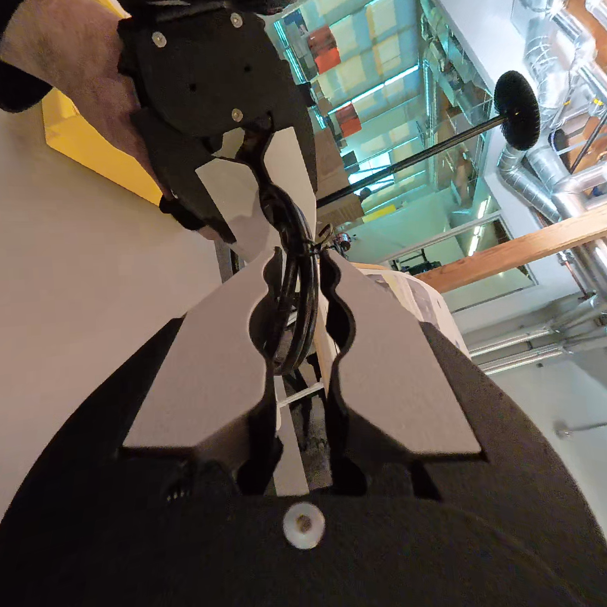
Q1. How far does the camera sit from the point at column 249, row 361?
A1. It's roughly 8.2 cm from the lens.

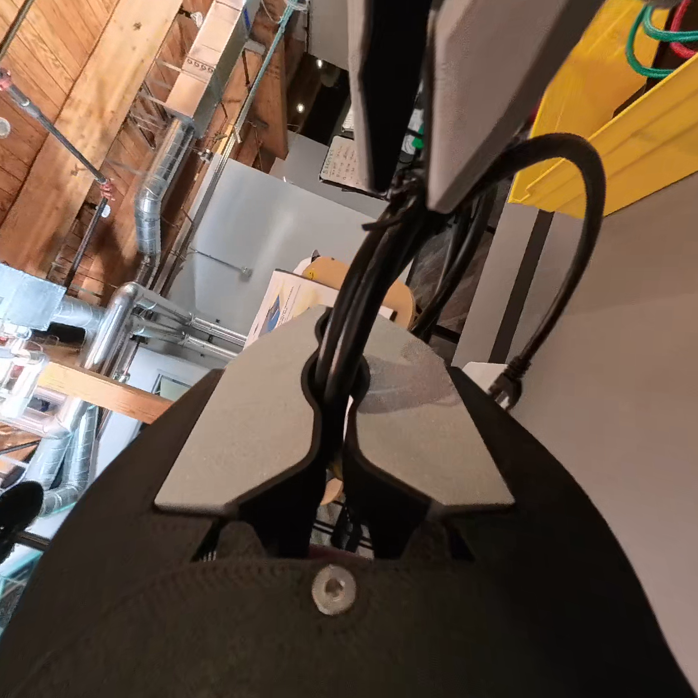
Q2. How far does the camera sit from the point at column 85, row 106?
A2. It's roughly 272.4 cm from the lens.

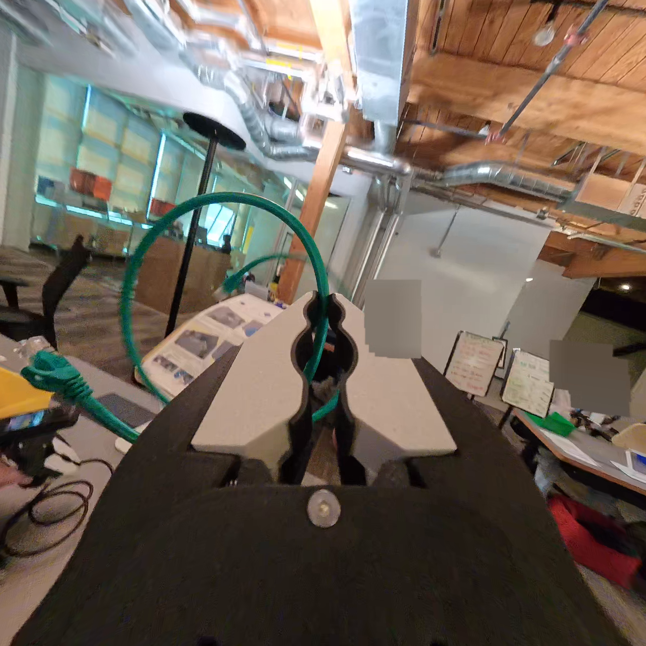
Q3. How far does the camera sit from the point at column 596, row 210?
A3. It's roughly 258.2 cm from the lens.

